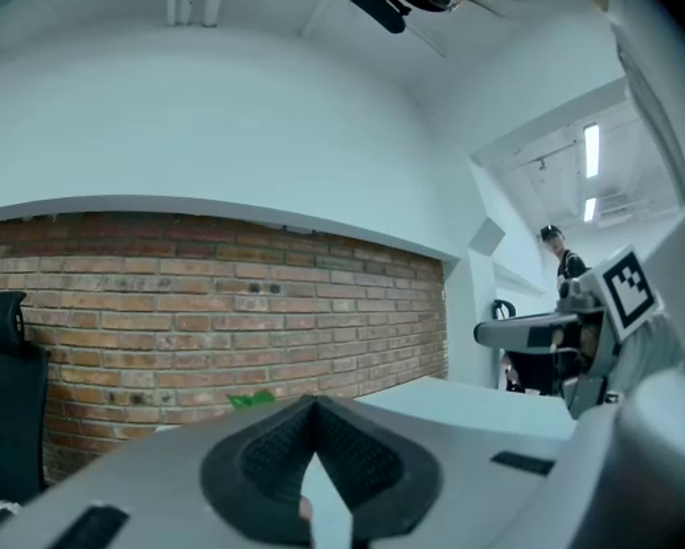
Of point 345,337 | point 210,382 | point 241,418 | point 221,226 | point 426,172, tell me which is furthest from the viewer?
point 426,172

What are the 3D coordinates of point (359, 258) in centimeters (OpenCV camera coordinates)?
(7.4, -7.1, 89.0)

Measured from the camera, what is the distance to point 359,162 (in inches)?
32.76

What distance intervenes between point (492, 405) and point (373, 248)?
81.1 cm

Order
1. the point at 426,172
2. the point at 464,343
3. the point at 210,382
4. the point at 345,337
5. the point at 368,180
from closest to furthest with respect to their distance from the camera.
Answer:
1. the point at 210,382
2. the point at 345,337
3. the point at 368,180
4. the point at 464,343
5. the point at 426,172

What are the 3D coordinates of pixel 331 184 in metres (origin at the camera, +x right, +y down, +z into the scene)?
(-0.036, -0.333, 0.715)

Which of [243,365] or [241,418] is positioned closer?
[241,418]

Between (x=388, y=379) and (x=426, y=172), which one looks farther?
(x=426, y=172)

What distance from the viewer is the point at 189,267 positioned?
51.7 centimetres

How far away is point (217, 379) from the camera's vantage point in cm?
48.3

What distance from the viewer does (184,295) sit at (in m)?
0.492

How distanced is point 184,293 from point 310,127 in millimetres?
787

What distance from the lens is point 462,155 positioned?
1168 mm

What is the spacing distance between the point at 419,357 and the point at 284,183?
101.8 centimetres

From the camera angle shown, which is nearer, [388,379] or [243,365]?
[243,365]

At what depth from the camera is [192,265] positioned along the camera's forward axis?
0.523 meters

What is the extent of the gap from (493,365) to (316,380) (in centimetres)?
119.4

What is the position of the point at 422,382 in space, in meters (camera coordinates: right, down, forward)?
(0.408, 0.523, 0.876)

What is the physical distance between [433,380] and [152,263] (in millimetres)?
1276

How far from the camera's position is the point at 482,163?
1.297m

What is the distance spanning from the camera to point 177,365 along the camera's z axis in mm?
431

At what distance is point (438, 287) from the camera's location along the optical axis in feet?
3.926

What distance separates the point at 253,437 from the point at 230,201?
0.596m
